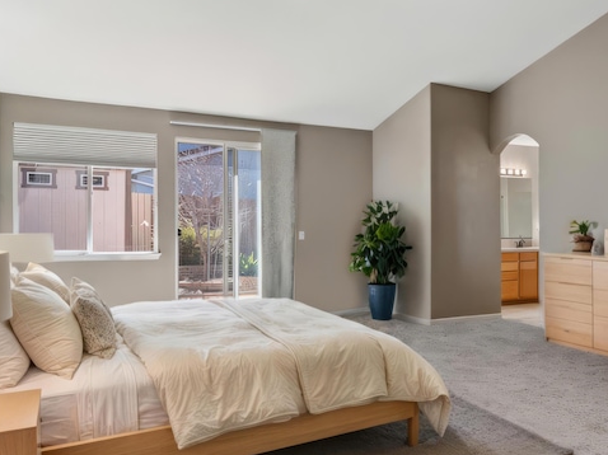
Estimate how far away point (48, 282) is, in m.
2.729
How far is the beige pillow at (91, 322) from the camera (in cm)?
231.8
